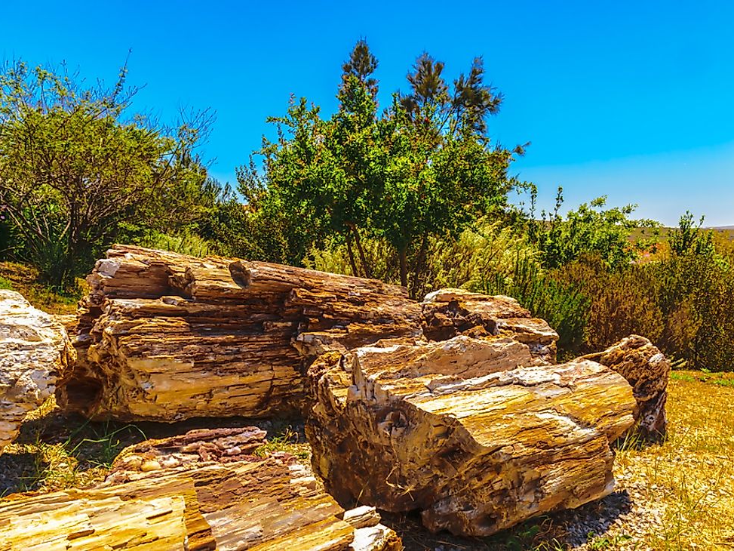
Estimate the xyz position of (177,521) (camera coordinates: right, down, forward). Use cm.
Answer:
(-91, 118, 236)

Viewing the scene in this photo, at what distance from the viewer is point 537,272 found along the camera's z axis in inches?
417

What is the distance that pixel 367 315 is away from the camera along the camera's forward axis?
6000 mm

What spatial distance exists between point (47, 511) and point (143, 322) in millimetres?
2724

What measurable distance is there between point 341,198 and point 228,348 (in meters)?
4.97

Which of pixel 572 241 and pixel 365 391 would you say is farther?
pixel 572 241

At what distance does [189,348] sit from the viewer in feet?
16.6

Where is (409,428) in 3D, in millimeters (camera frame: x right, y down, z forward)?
(303, 1085, 3426)

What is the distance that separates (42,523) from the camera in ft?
7.55

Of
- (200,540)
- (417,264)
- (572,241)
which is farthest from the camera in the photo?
(572,241)

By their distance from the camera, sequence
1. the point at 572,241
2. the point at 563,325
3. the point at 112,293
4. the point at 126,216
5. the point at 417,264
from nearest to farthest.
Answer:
the point at 112,293, the point at 563,325, the point at 417,264, the point at 126,216, the point at 572,241

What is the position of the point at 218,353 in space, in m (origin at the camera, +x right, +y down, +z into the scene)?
(-1.58, 0.83, 5.22)

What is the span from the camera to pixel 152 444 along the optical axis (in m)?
4.01

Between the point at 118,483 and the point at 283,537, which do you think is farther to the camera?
the point at 118,483

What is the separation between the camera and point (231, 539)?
2.62 m

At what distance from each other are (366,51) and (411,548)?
24331 millimetres

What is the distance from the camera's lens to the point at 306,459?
4794 millimetres

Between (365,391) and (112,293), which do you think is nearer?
(365,391)

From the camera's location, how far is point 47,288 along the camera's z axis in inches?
450

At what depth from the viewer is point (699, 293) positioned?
1176 cm

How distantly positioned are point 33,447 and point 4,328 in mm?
1433

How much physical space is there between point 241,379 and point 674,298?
36.1 ft

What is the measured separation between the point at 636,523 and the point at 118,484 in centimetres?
371
